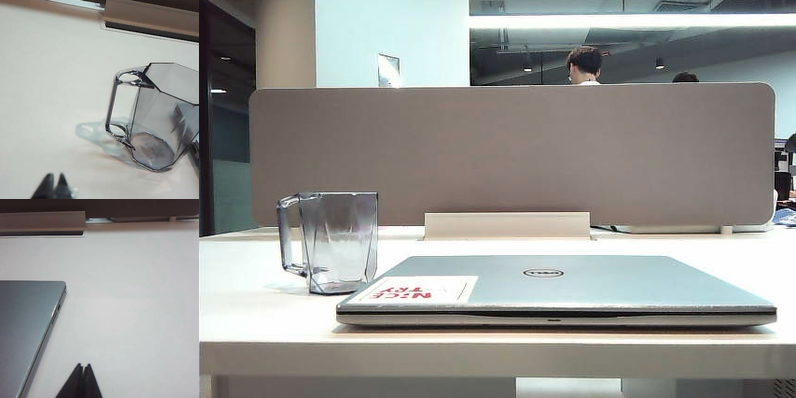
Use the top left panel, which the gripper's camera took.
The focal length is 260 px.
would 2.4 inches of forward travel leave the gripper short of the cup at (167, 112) Yes.
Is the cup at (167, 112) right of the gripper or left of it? Right.
